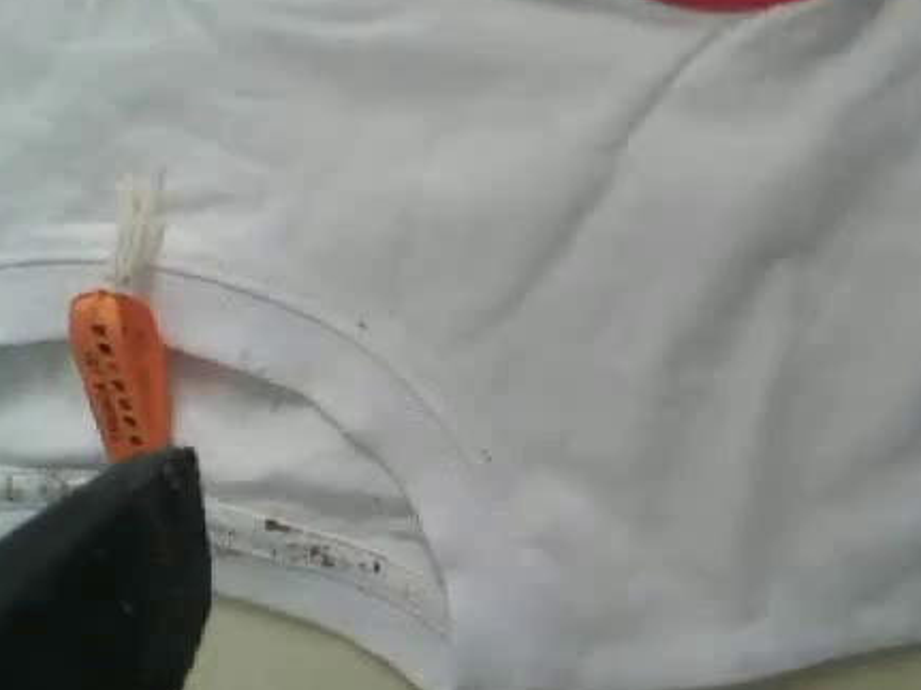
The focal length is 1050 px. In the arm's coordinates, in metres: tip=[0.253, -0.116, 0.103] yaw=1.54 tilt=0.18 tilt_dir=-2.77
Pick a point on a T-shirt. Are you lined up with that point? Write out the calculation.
T-shirt: pixel (672, 165)
Where the gripper would land: (633, 290)
Gap right in the picture ≈ 0.007 m
Gap up in the picture ≈ 0.028 m
Picture right, in the arm's axes = (cos(yaw), sin(yaw)) = (cos(1.54), sin(1.54)) = (0.031, 1.000)
Picture up, in the arm's axes = (-sin(yaw), cos(yaw)) = (-1.000, 0.031)
Move = gap right × picture right + gap up × picture up = 0.007 × (0.031, 1.000) + 0.028 × (-1.000, 0.031) = (-0.028, 0.008) m
Target = tip + move = (0.253, -0.116) + (-0.028, 0.008) = (0.225, -0.108) m
Length of the move = √((-0.028)² + 0.008²) = 0.029 m
Lined up (within 0.02 m)? 0.029 ≥ 0.02, so no
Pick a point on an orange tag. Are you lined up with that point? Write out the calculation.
Orange tag: pixel (116, 340)
Where the gripper would land: (633, 290)
Gap right in the picture ≈ -0.111 m
Gap up in the picture ≈ -0.009 m
Picture right, in the arm's axes = (cos(yaw), sin(yaw)) = (cos(1.54), sin(1.54)) = (0.031, 1.000)
Picture up, in the arm's axes = (-sin(yaw), cos(yaw)) = (-1.000, 0.031)
Move = gap right × picture right + gap up × picture up = -0.111 × (0.031, 1.000) + (-0.009) × (-1.000, 0.031) = (0.006, -0.111) m
Target = tip + move = (0.253, -0.116) + (0.006, -0.111) = (0.259, -0.227) m
Length of the move = √(0.006² + (-0.111)²) = 0.111 m
Lined up (within 0.02 m)? 0.111 ≥ 0.02, so no
